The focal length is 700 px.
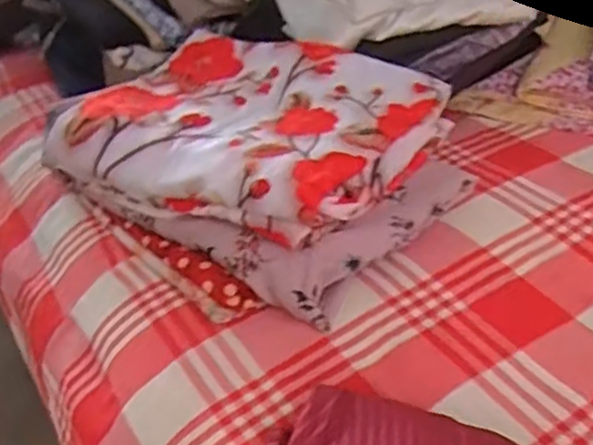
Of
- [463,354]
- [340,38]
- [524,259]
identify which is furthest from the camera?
[340,38]

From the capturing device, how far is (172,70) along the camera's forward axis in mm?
716

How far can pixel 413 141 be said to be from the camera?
584mm

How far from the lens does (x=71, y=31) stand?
88.6cm

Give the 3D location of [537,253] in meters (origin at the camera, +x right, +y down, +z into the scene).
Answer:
(0.191, 0.024, 0.555)

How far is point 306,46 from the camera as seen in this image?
66.4 centimetres

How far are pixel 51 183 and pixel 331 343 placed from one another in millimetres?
375

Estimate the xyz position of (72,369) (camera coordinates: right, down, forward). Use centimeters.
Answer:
(-18.2, 11.9, 56.5)

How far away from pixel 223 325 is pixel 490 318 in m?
0.196

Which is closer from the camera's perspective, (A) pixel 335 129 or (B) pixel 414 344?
(B) pixel 414 344

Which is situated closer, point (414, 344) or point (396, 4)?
point (414, 344)

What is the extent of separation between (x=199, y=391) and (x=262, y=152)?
18.6 cm

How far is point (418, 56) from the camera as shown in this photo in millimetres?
686

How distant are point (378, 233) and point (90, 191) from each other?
0.919 feet

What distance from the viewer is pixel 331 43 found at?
0.649m

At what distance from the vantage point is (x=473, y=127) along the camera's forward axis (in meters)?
0.713

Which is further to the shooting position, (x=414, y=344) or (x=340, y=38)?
(x=340, y=38)

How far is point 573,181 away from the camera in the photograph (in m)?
0.623

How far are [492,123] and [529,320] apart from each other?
0.280 m

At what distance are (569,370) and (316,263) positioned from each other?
0.185 metres

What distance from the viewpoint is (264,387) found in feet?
1.552

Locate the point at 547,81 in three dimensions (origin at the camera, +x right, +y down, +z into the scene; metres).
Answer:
(0.260, -0.146, 0.727)

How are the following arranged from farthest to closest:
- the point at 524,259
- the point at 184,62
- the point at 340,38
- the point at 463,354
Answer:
the point at 184,62 → the point at 340,38 → the point at 524,259 → the point at 463,354
